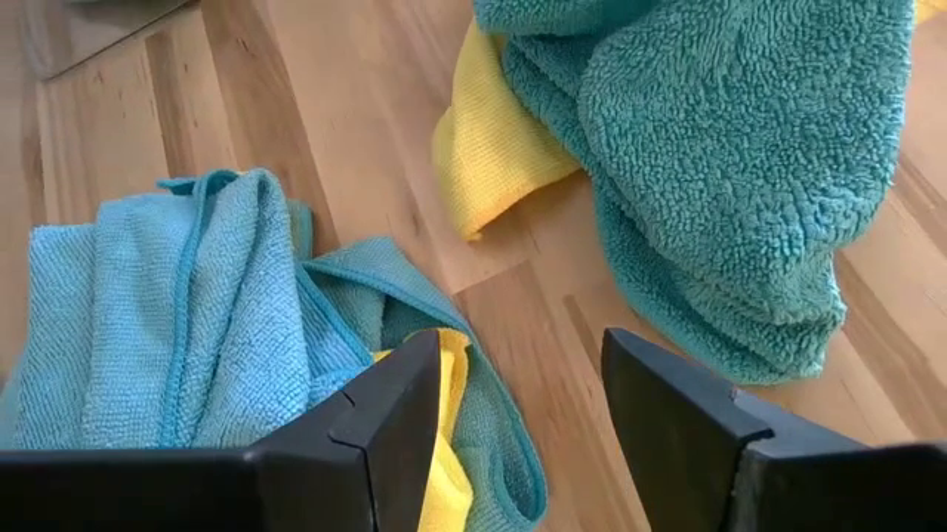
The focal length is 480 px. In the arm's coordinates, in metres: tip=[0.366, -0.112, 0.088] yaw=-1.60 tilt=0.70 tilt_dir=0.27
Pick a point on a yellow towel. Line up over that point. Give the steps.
Yellow towel: at (449, 492)
Going straight down, the gripper lands at: (566, 377)
Gap right in the image ≈ -0.037 m
Gap up in the image ≈ -0.039 m
Image right, in the arm's axes = (cos(yaw), sin(yaw)) = (cos(-1.60), sin(-1.60)) = (-0.029, -1.000)
Image up, in the arm's axes = (-sin(yaw), cos(yaw)) = (1.000, -0.029)
Move = gap right × image right + gap up × image up = -0.037 × (-0.029, -1.000) + (-0.039) × (1.000, -0.029) = (-0.038, 0.038) m
Goal = tip + move = (0.366, -0.112) + (-0.038, 0.038) = (0.328, -0.074) m
Length of the move = √((-0.038)² + 0.038²) = 0.054 m
Lined up already (within 0.02 m)? 0.054 ≥ 0.02, so no
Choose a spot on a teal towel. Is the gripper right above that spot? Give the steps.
Teal towel: at (201, 331)
Going straight down, the gripper lands at: (566, 377)
Gap right in the image ≈ -0.121 m
Gap up in the image ≈ 0.013 m
Image right, in the arm's axes = (cos(yaw), sin(yaw)) = (cos(-1.60), sin(-1.60)) = (-0.029, -1.000)
Image up, in the arm's axes = (-sin(yaw), cos(yaw)) = (1.000, -0.029)
Move = gap right × image right + gap up × image up = -0.121 × (-0.029, -1.000) + 0.013 × (1.000, -0.029) = (0.017, 0.121) m
Goal = tip + move = (0.366, -0.112) + (0.017, 0.121) = (0.383, 0.009) m
Length of the move = √(0.017² + 0.121²) = 0.122 m
Lined up (within 0.02 m)? 0.122 ≥ 0.02, so no
